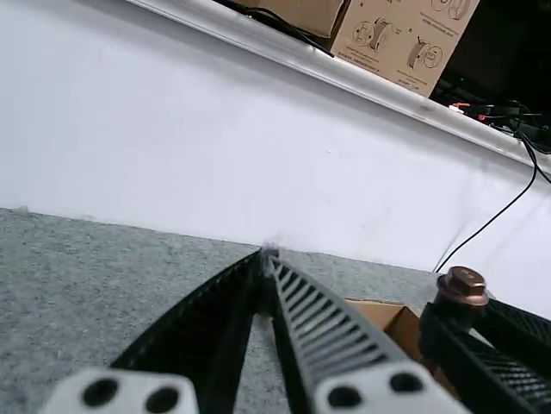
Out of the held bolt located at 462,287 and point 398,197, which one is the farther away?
Point 398,197.
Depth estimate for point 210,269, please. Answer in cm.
45.4 centimetres.
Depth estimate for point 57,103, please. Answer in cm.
39.8 centimetres.
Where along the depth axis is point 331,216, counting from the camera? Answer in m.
0.593 metres.
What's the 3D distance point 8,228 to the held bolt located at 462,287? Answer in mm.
412 millimetres.
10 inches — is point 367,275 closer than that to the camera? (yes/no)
No.
